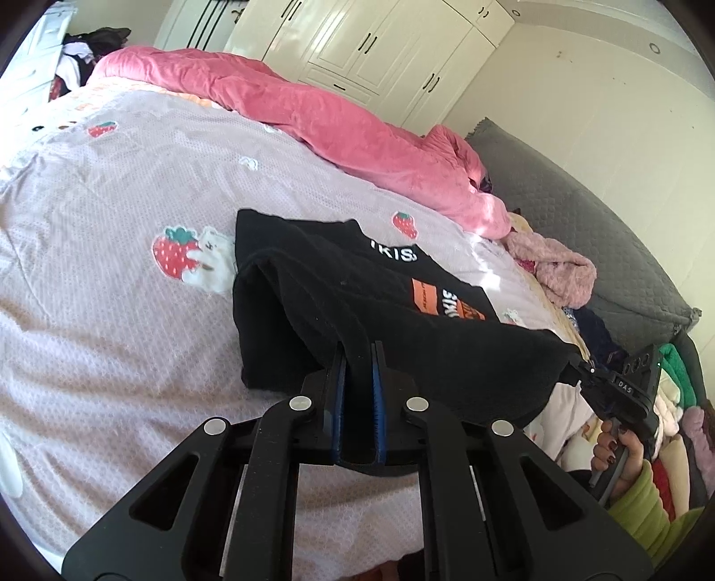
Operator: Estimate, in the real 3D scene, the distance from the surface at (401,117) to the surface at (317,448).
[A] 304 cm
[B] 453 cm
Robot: A
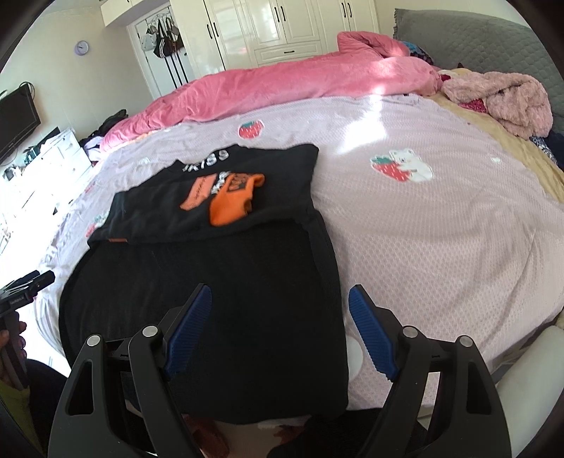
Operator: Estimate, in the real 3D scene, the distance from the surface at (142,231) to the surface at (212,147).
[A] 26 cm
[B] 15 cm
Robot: A
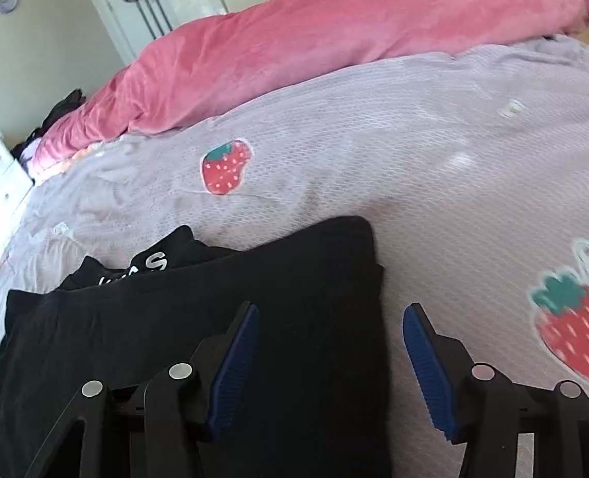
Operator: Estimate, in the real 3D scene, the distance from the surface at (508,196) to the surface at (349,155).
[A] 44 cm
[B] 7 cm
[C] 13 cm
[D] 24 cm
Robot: C
